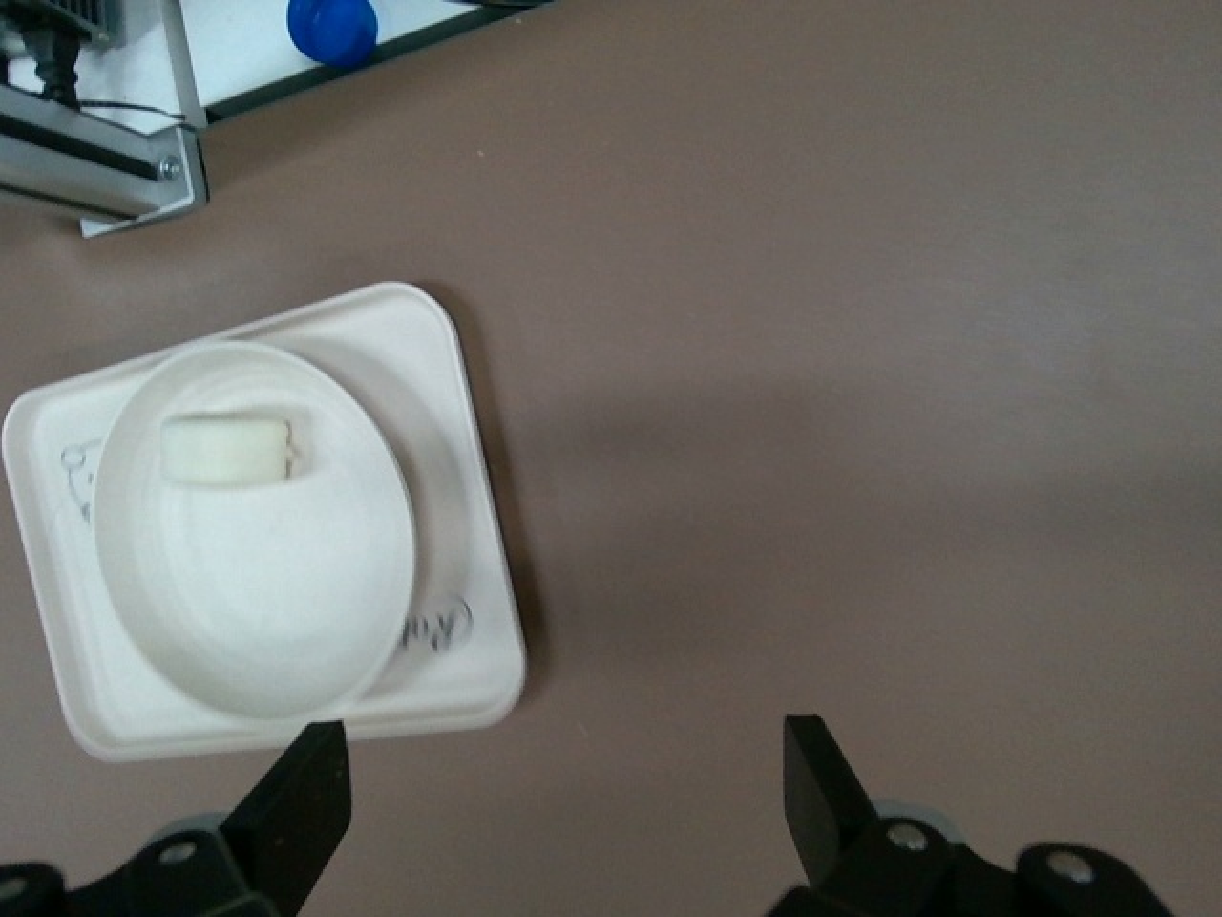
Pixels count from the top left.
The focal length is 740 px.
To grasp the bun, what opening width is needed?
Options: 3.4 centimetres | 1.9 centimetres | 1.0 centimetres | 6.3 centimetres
3.4 centimetres
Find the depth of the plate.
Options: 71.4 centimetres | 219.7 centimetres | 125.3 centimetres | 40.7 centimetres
40.7 centimetres
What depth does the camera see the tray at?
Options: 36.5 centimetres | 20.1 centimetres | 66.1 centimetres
36.5 centimetres
